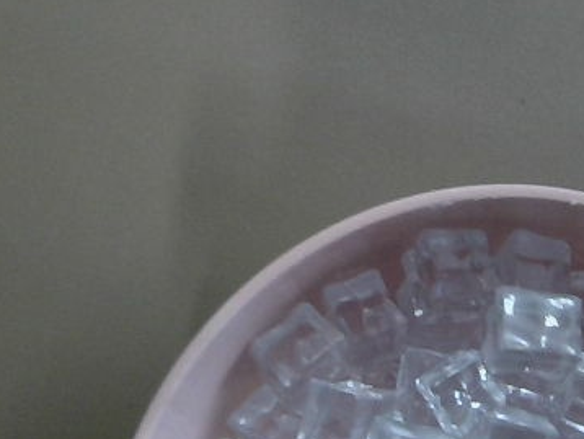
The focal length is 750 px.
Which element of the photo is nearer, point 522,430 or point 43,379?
point 522,430

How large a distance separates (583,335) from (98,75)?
7.86 inches

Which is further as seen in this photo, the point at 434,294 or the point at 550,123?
the point at 550,123

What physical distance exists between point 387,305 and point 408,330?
0.011 metres

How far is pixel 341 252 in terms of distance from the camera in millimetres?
211

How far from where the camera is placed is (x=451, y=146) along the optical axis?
0.947ft

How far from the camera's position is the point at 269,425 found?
24.5cm

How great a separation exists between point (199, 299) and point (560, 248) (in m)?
0.136

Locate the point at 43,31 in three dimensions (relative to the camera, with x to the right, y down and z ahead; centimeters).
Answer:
(-9.5, -7.3, 29.6)

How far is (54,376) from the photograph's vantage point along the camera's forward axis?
0.296 meters

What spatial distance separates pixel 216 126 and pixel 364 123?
0.188 ft

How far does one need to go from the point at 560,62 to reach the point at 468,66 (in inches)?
1.43

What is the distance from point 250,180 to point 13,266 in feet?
0.309

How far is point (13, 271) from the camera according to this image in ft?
0.972

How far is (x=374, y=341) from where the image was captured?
247 mm

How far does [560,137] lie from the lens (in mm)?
286

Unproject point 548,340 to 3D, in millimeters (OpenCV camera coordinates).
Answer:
(73, 35, 212)

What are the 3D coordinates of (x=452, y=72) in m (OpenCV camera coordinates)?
(0.063, -0.057, 0.289)

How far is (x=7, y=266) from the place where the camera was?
296 mm

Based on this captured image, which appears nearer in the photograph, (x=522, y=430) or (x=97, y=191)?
(x=522, y=430)

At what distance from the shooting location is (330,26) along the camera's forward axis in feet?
0.955

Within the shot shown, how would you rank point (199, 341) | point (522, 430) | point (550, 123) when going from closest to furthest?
point (199, 341) → point (522, 430) → point (550, 123)

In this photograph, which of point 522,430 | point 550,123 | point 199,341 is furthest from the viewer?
point 550,123
